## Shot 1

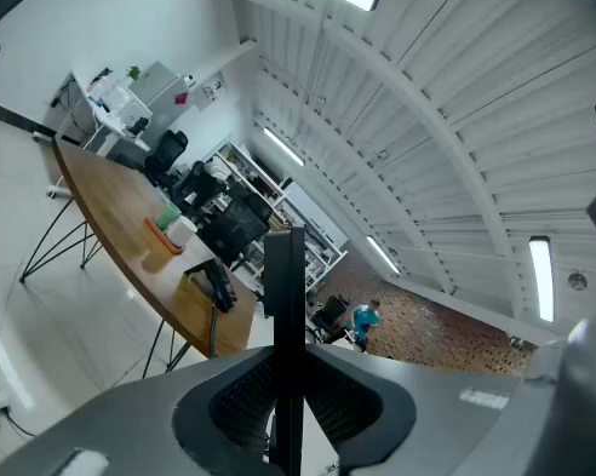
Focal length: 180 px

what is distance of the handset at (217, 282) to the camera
Approx. 1.7 ft.
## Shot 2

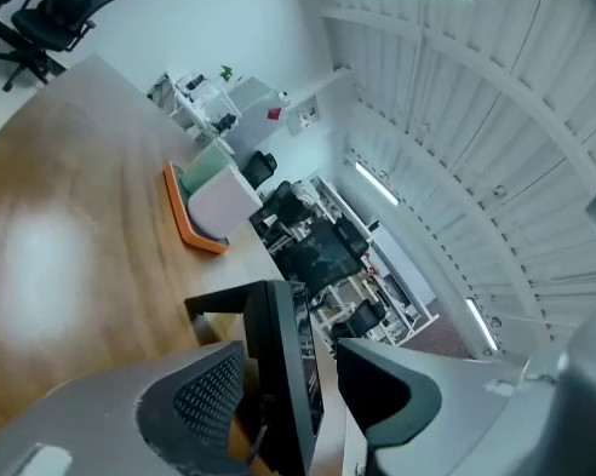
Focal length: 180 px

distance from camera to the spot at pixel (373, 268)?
Approx. 9.9 ft.
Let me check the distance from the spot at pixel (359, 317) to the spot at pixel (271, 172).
Approx. 7.6 ft.
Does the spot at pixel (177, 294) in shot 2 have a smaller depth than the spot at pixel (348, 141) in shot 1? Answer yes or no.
Yes.
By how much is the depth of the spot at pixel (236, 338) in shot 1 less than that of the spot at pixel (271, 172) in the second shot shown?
7.1 ft.
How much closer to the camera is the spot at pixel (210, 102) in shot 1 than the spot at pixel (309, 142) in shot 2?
2.2 ft.
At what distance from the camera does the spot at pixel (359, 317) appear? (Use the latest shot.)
Approx. 6.8 ft.
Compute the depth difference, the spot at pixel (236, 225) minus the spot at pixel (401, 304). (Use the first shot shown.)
Approx. -6.0 ft.
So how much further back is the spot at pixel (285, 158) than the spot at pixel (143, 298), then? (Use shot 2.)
Approx. 9.1 ft.
